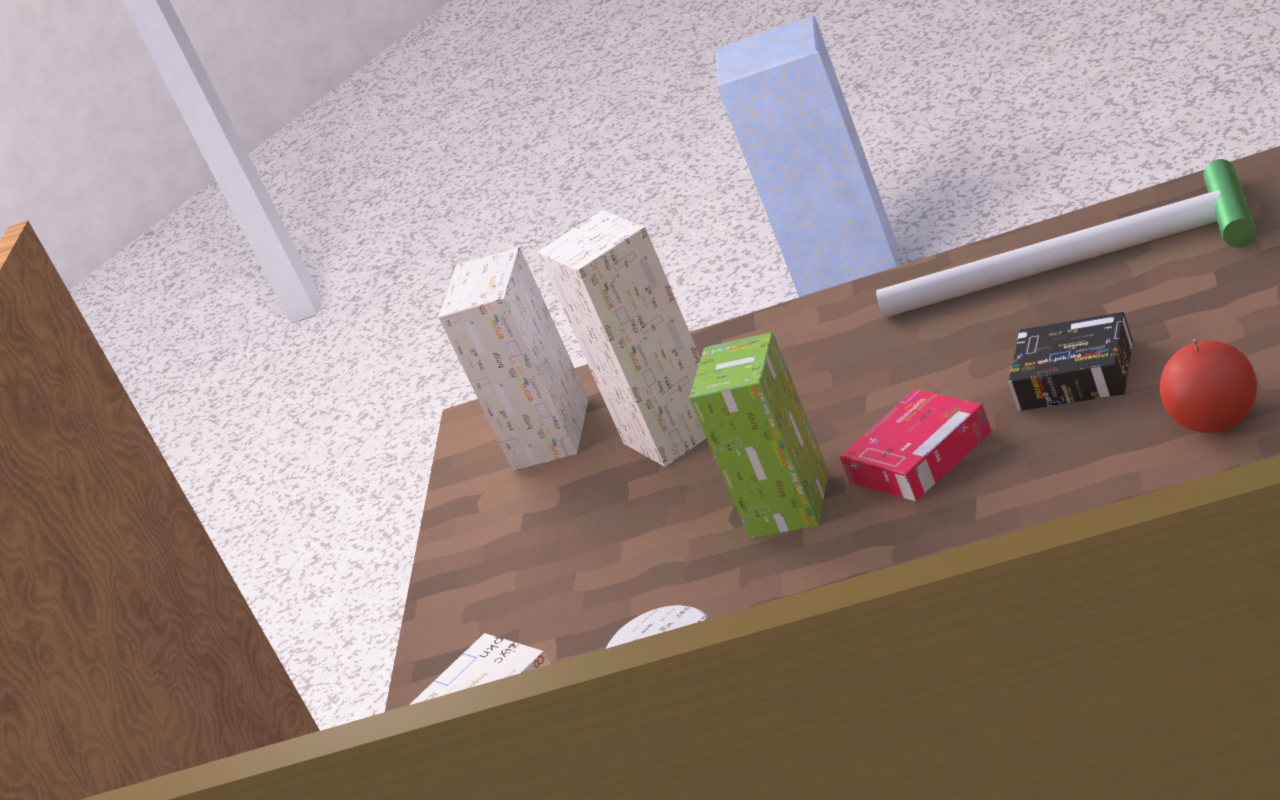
Q1. In terms of distance from the camera, does the box near (915, 444) exceed the spot at pixel (198, 740)?
A1. No

Q2. Does the spot at pixel (303, 232) appear deeper in the image than the spot at pixel (268, 482)?
A2. Yes

Q3. Of the spot at pixel (478, 347) and the spot at pixel (430, 26), which sits deeper in the scene?
A3. Measured from the camera, the farther of the spot at pixel (478, 347) and the spot at pixel (430, 26) is the spot at pixel (430, 26).

Q4. The spot at pixel (762, 472) is how far from the camera?
A4. From where the picture was taken, the spot at pixel (762, 472) is about 5.8 ft away.

Q5. Taking 10 ft as the threshold, is the spot at pixel (1127, 243) beyond it from the camera?
A5. No

